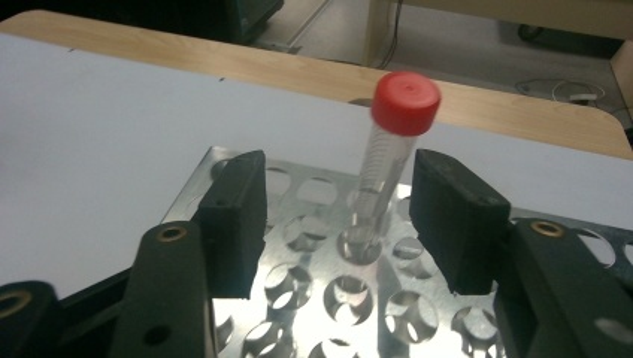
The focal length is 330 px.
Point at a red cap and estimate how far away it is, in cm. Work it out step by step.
Location: (408, 97)
Opposite edges: (374, 93), (435, 113)
Apparent size = √((435 - 374)² + (113 - 93)²) = 64 px
Physical size ≈ 2.0 cm
Distance = focal length · physical size / apparent size = 330 · 2.0 / 64 = 10.3 cm
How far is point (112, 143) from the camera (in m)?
0.279
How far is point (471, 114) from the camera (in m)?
0.340
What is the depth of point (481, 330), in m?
0.113
